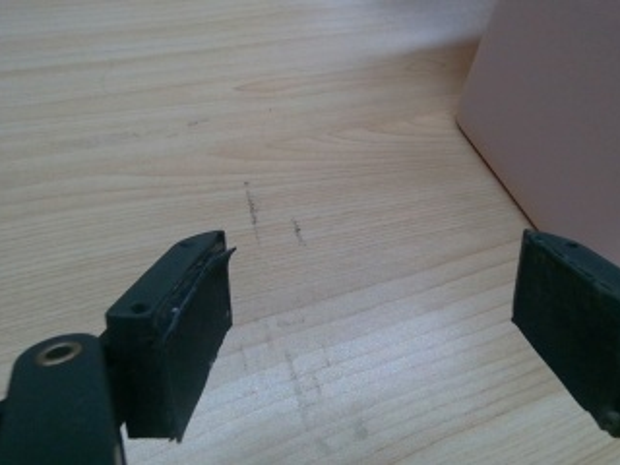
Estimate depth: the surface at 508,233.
I'd say 22.9 cm.

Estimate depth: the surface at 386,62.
I'd say 30.5 cm.

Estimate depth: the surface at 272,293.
I'd say 20.3 cm.

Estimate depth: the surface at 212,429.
I'd say 17.0 cm.

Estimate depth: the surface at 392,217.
I'd say 23.1 cm.

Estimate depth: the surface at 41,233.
I'd say 21.4 cm.

